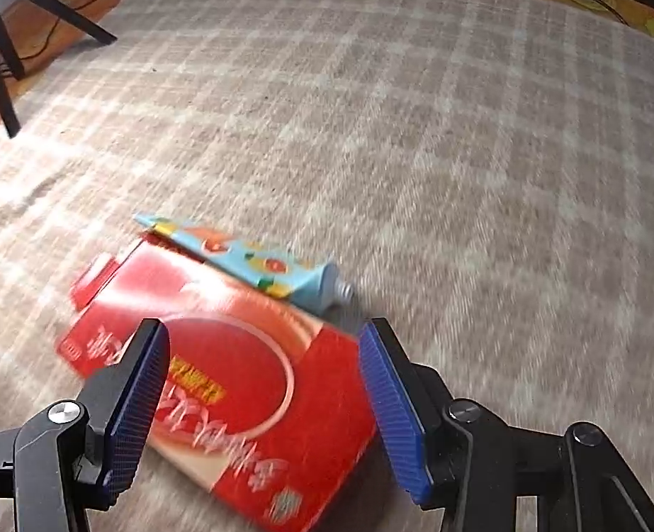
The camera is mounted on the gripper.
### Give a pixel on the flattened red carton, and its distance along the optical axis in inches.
235,397, 5.9 inches

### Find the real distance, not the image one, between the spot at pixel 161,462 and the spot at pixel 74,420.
4.3 inches

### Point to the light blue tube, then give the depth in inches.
253,266, 6.9 inches

